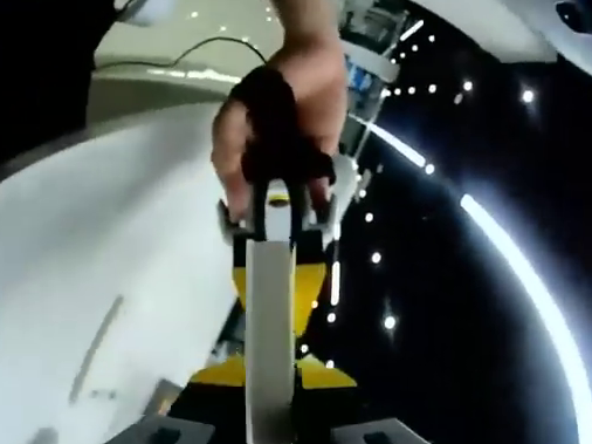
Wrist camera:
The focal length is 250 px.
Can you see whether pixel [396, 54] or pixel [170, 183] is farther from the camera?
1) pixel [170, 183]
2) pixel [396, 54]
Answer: 2) pixel [396, 54]
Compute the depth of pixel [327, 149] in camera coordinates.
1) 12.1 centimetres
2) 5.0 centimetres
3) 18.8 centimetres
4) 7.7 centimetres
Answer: 3) 18.8 centimetres
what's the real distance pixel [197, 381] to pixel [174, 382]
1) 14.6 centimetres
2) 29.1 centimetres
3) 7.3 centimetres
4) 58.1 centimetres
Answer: 4) 58.1 centimetres
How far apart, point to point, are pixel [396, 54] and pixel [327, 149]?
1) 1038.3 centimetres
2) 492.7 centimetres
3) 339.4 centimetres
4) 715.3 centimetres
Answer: 4) 715.3 centimetres
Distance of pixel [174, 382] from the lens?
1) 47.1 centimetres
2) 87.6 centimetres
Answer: 1) 47.1 centimetres
